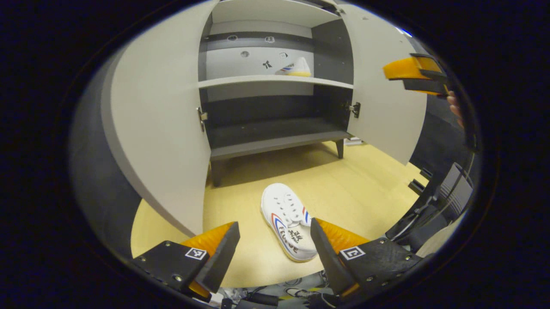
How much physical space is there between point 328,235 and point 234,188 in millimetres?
329

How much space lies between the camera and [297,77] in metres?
0.317

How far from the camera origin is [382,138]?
0.278m

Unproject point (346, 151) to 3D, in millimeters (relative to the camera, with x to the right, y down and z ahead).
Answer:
(324, -22, 557)

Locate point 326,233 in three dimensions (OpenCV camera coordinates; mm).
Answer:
(48, 82, 101)

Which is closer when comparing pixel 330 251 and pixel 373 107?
pixel 330 251

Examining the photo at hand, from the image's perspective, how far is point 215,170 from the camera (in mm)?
365

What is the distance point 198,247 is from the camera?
0.236 ft

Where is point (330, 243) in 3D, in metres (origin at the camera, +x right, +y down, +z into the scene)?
(0.046, 0.082, 0.085)

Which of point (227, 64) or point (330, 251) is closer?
point (330, 251)

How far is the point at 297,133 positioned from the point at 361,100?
24.3 cm

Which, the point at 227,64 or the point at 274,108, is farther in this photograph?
the point at 274,108

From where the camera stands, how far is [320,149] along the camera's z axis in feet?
1.887

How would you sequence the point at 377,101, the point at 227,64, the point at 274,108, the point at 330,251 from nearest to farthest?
the point at 330,251, the point at 377,101, the point at 227,64, the point at 274,108

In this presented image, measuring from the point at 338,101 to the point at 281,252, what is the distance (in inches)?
22.34

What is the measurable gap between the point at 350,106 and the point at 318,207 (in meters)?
0.361

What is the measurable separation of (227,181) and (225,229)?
0.308 meters

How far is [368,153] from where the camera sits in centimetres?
54.0

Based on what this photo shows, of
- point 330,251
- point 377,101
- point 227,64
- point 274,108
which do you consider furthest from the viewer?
point 274,108

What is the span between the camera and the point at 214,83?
0.871 ft

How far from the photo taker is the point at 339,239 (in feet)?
0.286

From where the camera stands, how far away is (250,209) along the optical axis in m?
0.316

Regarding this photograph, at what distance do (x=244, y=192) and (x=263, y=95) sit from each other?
1.412ft
